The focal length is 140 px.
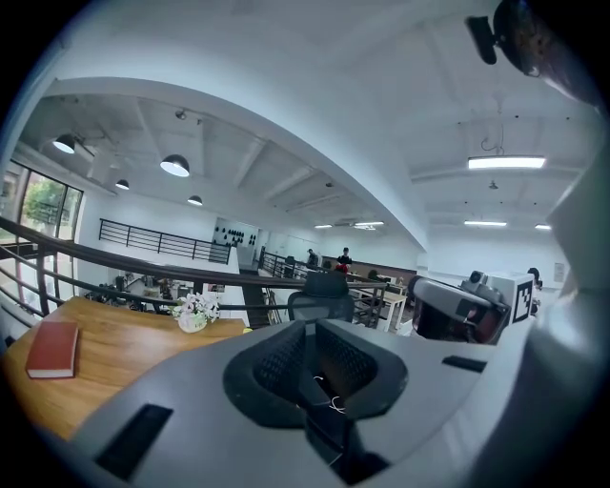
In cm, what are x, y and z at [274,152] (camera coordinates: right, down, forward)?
(-82.5, -243.3, 332.0)

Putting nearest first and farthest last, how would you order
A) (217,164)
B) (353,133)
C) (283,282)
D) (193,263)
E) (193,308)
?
(193,308)
(283,282)
(353,133)
(217,164)
(193,263)

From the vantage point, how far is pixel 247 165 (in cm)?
397.3

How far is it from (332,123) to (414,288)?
1864 millimetres

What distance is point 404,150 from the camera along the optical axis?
2.204 m

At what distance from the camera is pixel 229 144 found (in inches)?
121.88

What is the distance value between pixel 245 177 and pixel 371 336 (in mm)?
5859

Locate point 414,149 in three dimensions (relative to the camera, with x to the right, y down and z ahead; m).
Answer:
(2.074, -1.878, 2.078)

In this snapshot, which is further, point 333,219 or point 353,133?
point 333,219

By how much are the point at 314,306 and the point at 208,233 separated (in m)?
6.337

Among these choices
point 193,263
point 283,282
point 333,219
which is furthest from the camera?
point 333,219

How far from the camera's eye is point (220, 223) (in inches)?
241.99

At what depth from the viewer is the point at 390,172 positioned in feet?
7.250

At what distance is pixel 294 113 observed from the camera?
40.28 inches

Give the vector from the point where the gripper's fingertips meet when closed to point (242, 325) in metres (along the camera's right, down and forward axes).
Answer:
(-0.369, 0.395, 0.602)

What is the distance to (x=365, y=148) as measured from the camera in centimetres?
172.3

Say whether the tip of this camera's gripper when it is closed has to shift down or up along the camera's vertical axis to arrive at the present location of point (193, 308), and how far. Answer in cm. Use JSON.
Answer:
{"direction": "down", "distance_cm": 21.8}

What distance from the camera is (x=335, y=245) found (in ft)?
22.766

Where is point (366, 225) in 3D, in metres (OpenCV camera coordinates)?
(2.378, -0.826, 5.445)

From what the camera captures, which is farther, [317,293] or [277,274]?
[277,274]

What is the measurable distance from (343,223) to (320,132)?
517.7cm

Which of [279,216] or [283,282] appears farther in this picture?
[279,216]

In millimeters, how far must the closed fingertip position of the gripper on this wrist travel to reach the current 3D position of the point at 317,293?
866

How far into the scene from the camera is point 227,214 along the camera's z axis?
5.596 m

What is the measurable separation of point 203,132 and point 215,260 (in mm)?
4790

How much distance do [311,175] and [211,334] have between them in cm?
404.6

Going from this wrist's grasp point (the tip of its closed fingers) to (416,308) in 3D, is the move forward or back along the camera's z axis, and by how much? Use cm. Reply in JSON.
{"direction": "forward", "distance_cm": 5.4}
